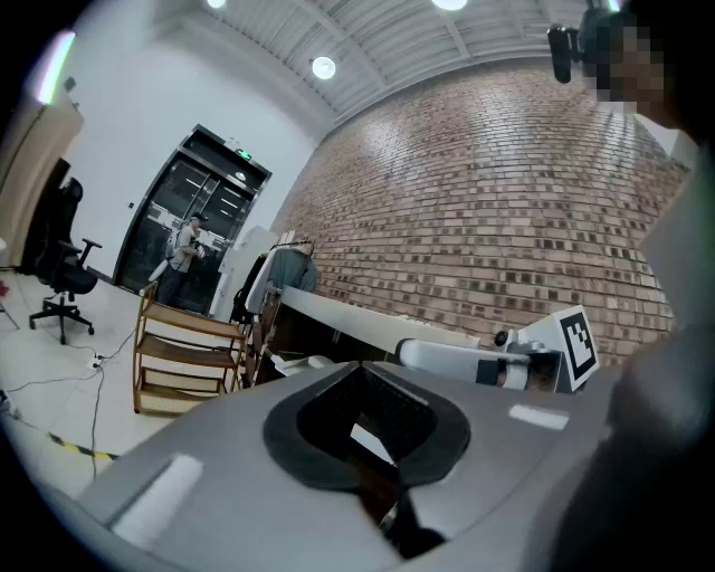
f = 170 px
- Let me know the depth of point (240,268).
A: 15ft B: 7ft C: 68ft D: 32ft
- B: 7ft
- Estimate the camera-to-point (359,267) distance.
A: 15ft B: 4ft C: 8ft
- B: 4ft
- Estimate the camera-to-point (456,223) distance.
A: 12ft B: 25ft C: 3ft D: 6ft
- C: 3ft
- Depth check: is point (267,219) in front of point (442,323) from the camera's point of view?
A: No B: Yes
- A: No
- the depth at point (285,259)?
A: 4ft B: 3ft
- A: 4ft
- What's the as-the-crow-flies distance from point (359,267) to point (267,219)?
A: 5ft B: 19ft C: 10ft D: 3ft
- C: 10ft
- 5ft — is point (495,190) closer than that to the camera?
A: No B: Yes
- B: Yes
